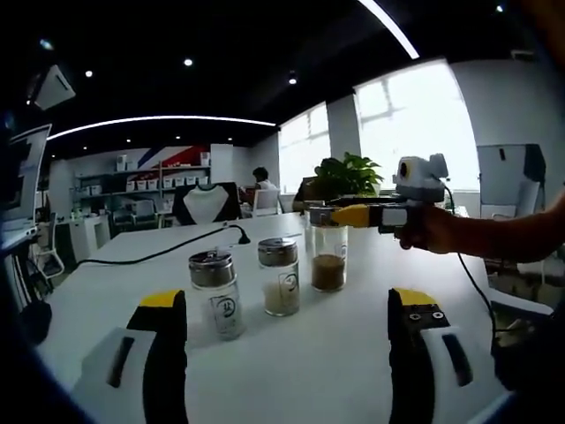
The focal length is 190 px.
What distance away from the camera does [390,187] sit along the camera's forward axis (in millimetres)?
2261

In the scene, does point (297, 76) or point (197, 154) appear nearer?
point (297, 76)

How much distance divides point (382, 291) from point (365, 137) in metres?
2.795

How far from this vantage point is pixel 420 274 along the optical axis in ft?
0.815

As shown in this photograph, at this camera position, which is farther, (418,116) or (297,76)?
(297,76)

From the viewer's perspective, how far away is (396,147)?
2.104 metres

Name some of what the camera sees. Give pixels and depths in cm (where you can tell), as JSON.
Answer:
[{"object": "black cable", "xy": [177, 248]}, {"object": "white table", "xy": [310, 353], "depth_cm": 13.1}, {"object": "potted plant", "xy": [349, 177], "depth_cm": 93.1}]

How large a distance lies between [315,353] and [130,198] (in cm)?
530.4

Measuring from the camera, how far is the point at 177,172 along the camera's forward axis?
4.241m

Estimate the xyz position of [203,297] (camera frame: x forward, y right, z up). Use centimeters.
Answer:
(14.1, -7.6, -7.7)

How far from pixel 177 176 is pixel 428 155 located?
5.310 metres

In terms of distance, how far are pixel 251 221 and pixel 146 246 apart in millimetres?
607

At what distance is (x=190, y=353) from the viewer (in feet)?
0.391

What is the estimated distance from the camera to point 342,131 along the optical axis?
9.170ft

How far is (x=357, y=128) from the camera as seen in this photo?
2529mm

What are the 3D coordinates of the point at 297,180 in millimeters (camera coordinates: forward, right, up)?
(3974, 188, 659)

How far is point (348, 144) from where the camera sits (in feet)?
8.967
